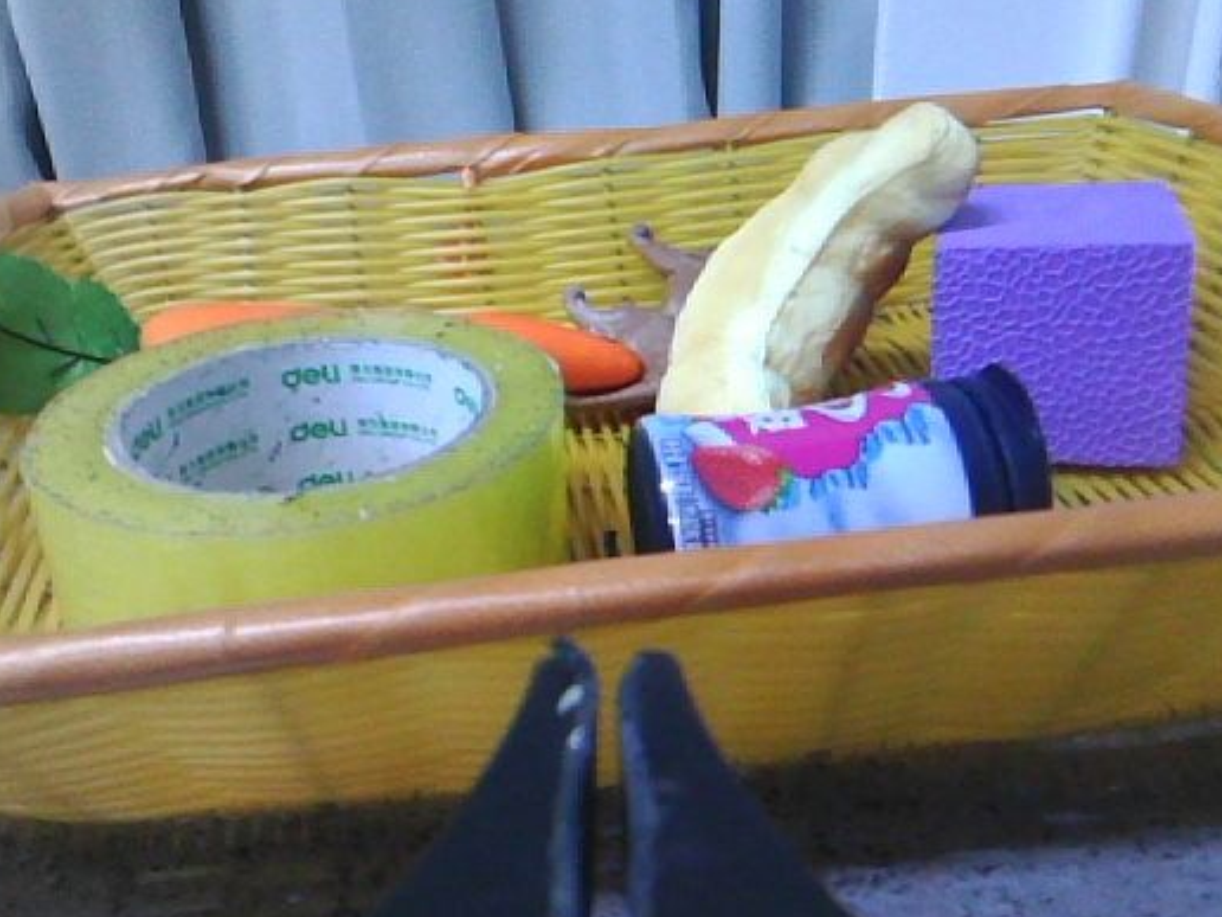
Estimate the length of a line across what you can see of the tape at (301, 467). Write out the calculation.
True size ≈ 10.3 cm
Opposite edges: (26, 485), (562, 417)
Apparent size = √((562 − 26)² + (485 − 417)²) = 540 px
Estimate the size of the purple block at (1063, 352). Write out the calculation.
True size ≈ 7.7 cm
Opposite edges: (1063, 186), (1063, 463)
Apparent size = 463 − 186 = 277 px
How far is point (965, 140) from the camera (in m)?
0.290
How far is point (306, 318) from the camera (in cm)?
29.2
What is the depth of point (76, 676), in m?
0.158
